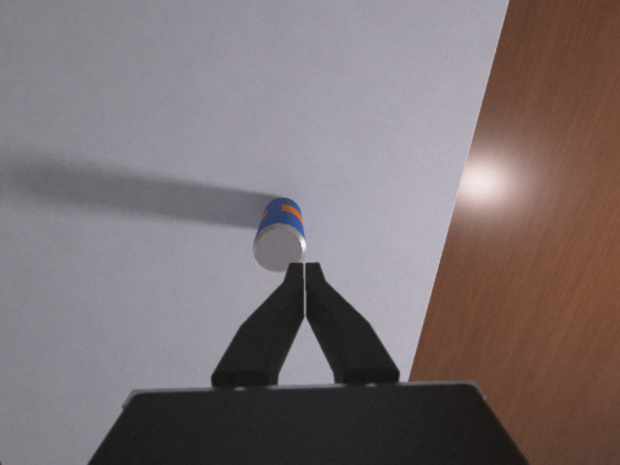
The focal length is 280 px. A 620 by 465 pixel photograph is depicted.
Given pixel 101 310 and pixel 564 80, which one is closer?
pixel 101 310

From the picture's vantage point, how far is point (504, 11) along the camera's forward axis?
0.34m

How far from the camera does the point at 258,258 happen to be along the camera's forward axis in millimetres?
274

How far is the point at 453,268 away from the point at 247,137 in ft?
3.58

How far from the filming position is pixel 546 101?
971 millimetres

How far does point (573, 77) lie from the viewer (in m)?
0.95

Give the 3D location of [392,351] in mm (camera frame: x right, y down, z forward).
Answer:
(148, 212, 493)

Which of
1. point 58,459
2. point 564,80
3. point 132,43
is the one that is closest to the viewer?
point 132,43

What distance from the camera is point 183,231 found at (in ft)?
1.30

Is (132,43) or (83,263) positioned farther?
(83,263)

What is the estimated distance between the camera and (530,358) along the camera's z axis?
1.36 metres

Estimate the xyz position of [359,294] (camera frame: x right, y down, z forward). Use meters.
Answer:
(0.081, 0.102, 0.451)

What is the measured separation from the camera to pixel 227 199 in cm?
38.6

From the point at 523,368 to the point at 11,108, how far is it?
1947 millimetres

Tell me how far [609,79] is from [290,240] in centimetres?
137.8

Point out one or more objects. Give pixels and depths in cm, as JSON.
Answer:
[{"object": "can", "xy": [280, 235], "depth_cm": 26.8}]

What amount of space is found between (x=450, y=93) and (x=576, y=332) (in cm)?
159.9

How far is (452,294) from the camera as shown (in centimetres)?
120.6
